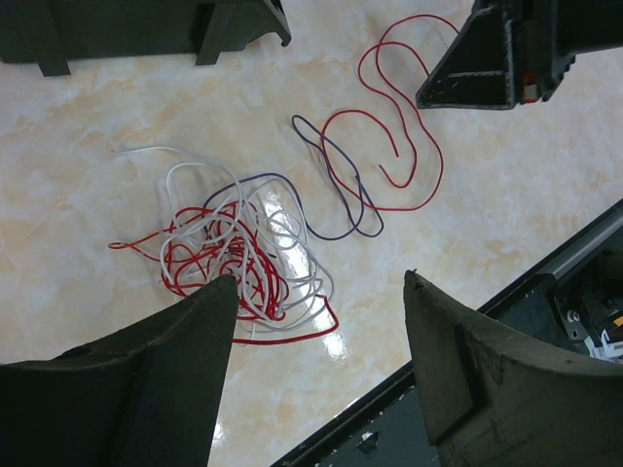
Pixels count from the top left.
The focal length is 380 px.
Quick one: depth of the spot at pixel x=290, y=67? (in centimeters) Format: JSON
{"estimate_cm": 29.4}

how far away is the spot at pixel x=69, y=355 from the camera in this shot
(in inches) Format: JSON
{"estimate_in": 2.9}

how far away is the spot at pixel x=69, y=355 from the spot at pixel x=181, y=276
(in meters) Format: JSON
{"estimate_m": 0.180}

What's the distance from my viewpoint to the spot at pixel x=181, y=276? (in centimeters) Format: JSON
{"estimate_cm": 24.9}

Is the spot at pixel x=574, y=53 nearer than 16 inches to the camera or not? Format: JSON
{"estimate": true}

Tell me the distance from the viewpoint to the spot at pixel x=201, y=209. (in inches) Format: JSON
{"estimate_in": 10.0}

